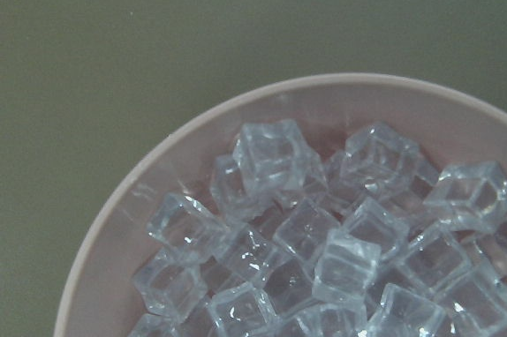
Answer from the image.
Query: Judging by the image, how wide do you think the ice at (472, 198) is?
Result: Around 3.1 cm across.
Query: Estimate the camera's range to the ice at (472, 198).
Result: The ice at (472, 198) sits about 17.4 cm away.
